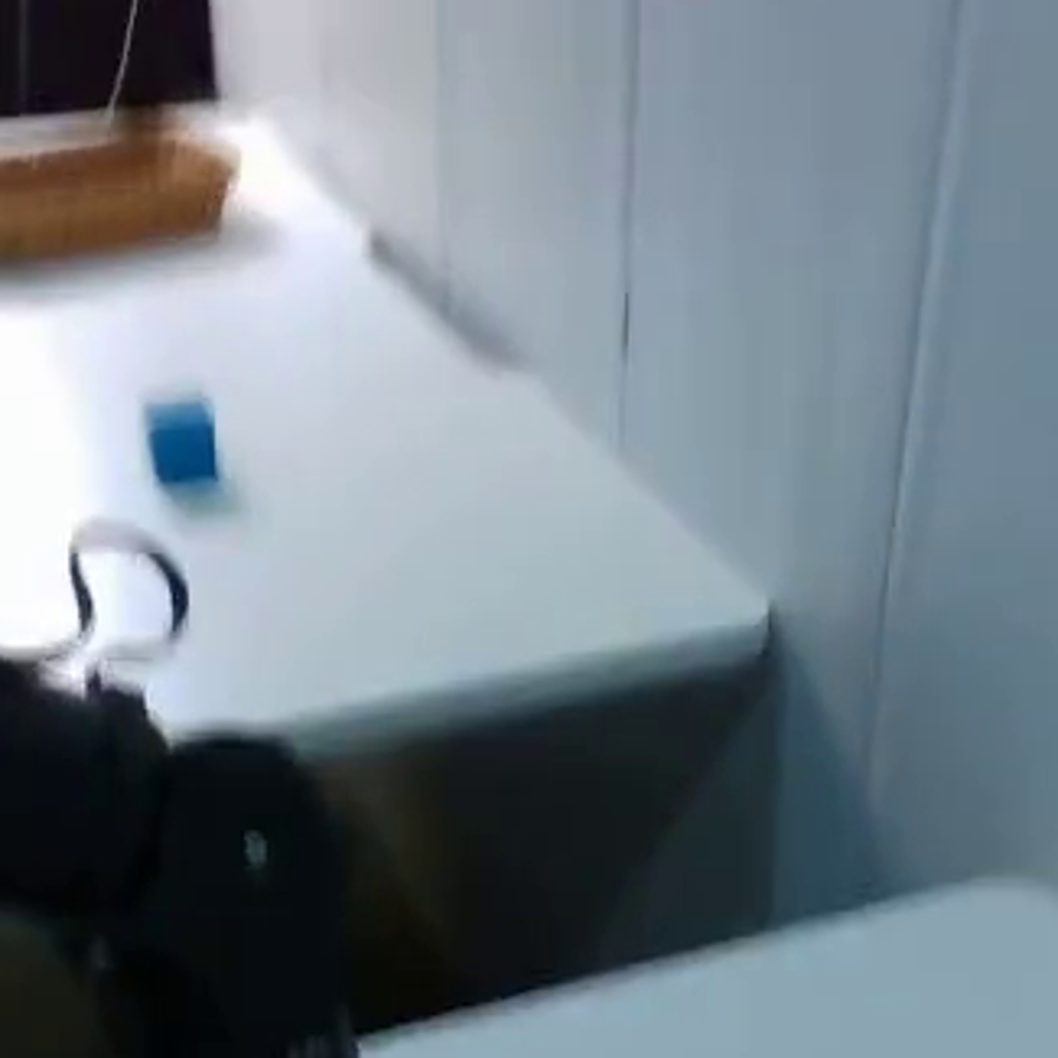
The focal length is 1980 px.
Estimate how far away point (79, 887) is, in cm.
43.9
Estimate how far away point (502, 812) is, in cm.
154.6
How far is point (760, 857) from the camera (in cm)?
144.2
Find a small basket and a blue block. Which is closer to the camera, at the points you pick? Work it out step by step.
Small basket: at (79, 190), depth ≈ 210.2 cm
Blue block: at (180, 437), depth ≈ 151.4 cm
Comparison: 151.4 < 210.2
Closer to the camera: blue block
